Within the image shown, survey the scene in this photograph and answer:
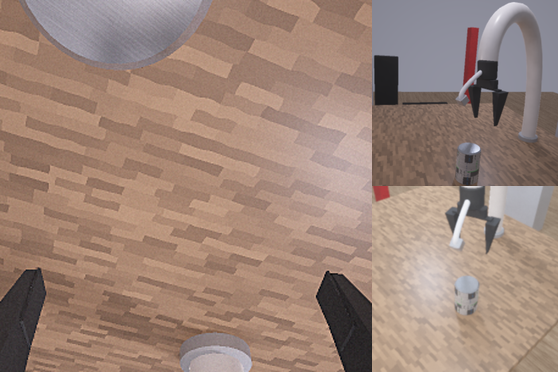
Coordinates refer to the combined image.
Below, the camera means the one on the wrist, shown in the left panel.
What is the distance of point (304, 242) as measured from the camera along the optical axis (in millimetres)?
360

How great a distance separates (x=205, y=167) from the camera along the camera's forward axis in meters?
0.30

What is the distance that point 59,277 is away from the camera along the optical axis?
1.281ft

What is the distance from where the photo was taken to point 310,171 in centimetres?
30.9

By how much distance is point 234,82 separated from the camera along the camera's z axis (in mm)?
260

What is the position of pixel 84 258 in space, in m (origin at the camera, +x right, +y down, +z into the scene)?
(-0.105, 0.075, 0.371)

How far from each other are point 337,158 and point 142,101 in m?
0.16

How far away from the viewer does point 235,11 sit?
0.23 m

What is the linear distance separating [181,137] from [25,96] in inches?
4.76

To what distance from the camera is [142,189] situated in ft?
1.04

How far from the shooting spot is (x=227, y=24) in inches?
9.30

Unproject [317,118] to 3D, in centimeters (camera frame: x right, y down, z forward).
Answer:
(9.6, -4.9, 28.0)

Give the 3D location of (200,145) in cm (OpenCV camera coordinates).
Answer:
(1.1, -3.2, 29.1)

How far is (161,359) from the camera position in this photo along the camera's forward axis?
19.62 inches
